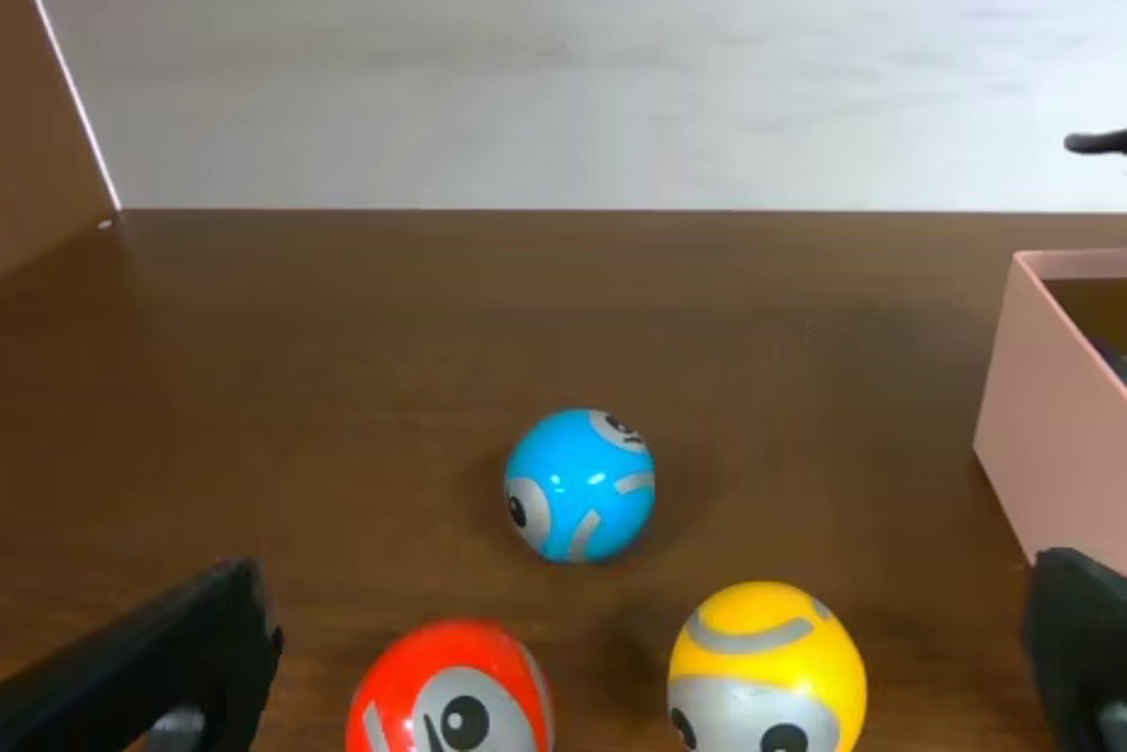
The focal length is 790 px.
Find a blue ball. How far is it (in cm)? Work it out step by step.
Position in the image: (582, 468)
Opposite edges: (580, 410), (580, 560)
Apparent size = 560 - 410 = 150 px
Physical size ≈ 5.7 cm
Depth = focal length × physical size / apparent size = 790 × 5.7 / 150 = 30.0 cm
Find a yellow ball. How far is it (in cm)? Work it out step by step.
Position in the image: (765, 680)
Opposite edges: (670, 666), (862, 666)
Apparent size = 862 - 670 = 192 px
Physical size ≈ 5.6 cm
Depth = focal length × physical size / apparent size = 790 × 5.6 / 192 = 23.0 cm
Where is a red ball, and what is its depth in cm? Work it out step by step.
Position in the image: (451, 694)
Opposite edges: (361, 686), (544, 686)
Apparent size = 544 - 361 = 183 px
Physical size ≈ 5.0 cm
Depth = focal length × physical size / apparent size = 790 × 5.0 / 183 = 21.6 cm
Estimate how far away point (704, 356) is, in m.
0.451
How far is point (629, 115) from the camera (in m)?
0.601
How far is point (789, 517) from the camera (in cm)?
34.0
